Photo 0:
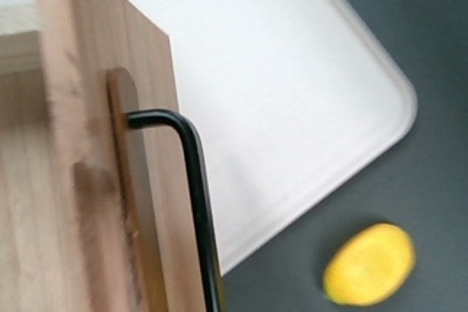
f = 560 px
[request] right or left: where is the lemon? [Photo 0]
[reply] Right
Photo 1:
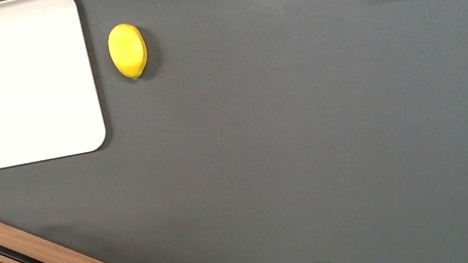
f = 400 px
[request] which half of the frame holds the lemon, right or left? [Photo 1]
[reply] Left
